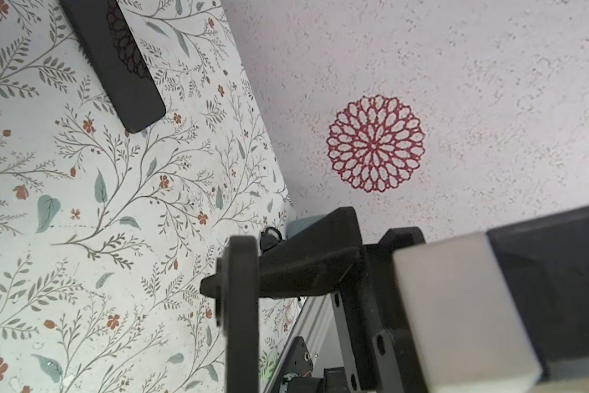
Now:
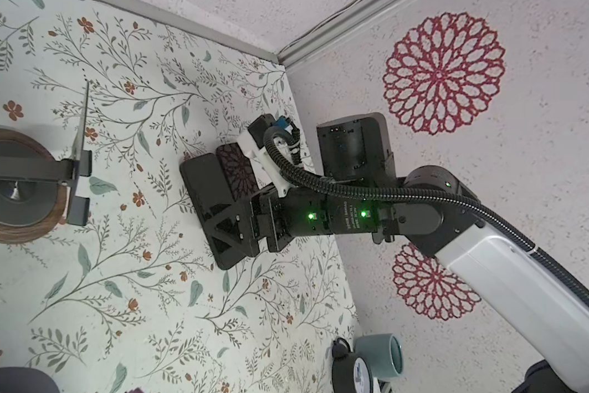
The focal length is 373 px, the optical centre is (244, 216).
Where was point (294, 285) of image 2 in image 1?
[207, 177]
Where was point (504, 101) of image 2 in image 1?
out of view
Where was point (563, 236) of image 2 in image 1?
[512, 84]
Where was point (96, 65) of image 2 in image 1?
out of view
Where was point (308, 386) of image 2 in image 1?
hidden
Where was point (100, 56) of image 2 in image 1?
out of view
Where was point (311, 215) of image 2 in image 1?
moved
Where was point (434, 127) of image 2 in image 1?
out of view
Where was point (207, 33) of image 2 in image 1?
out of view
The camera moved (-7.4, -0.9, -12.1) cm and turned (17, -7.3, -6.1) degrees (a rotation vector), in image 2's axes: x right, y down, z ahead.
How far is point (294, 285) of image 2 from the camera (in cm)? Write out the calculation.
Same point in image 1: (207, 177)
Lens distortion: small
With the camera's turn undone = (207, 177) rotated by (-17, 7.3, 6.1) degrees = (253, 287)
Shift in x = 253 - 294 = -41 px
Pixels from centre = 253 - 244 = 9 px
Depth = (focal length × move right - pixels from centre × move ahead) / shift = (373 × (-7.4) - 9 × (-12.1)) / (-41) = (-2760.2 - (-108.9)) / (-41) = -2651.3 / (-41) = 64.7 cm
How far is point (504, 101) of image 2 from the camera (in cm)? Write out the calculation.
Same point in image 1: out of view, so can't triangulate
Depth by eye ≈ 66.8 cm
